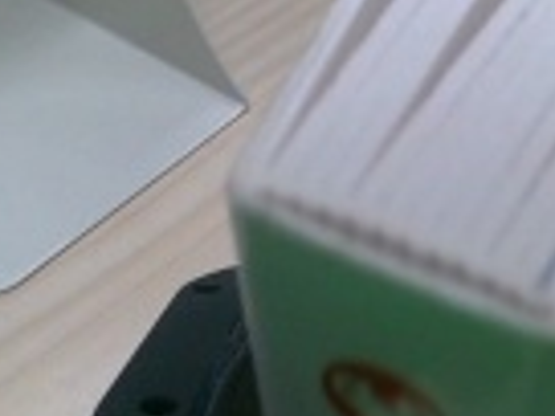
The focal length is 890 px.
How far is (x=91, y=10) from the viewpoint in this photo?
263mm

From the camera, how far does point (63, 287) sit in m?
0.200

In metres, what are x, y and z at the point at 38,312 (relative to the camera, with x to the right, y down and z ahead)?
(-0.050, 0.023, 0.195)

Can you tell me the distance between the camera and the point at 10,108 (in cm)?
24.3

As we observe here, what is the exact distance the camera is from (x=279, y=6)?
0.272m

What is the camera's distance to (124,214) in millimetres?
214

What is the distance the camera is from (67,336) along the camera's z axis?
0.190m

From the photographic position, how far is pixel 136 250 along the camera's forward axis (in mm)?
205

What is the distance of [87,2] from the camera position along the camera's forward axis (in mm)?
261

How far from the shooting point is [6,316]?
0.195 m
